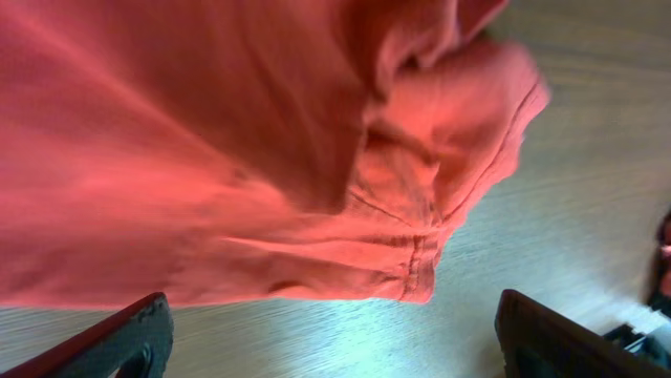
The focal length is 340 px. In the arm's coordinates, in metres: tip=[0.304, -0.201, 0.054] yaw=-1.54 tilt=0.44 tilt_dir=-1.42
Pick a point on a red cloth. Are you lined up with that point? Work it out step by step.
Red cloth: pixel (259, 145)
Where the gripper would land: (272, 215)
Error right in the picture ≈ -0.004 m
Error up in the picture ≈ 0.032 m
Picture right, in the arm's axes = (cos(yaw), sin(yaw)) = (cos(-1.54), sin(-1.54)) = (0.031, -1.000)
Picture up, in the arm's axes = (-sin(yaw), cos(yaw)) = (1.000, 0.031)
Move = error right × picture right + error up × picture up = -0.004 × (0.031, -1.000) + 0.032 × (1.000, 0.031) = (0.032, 0.005) m
Goal = tip + move = (0.304, -0.201) + (0.032, 0.005) = (0.336, -0.196) m
Length of the move = √(0.032² + 0.005²) = 0.032 m
Lined up (within 0.02 m)? 0.032 ≥ 0.02, so no
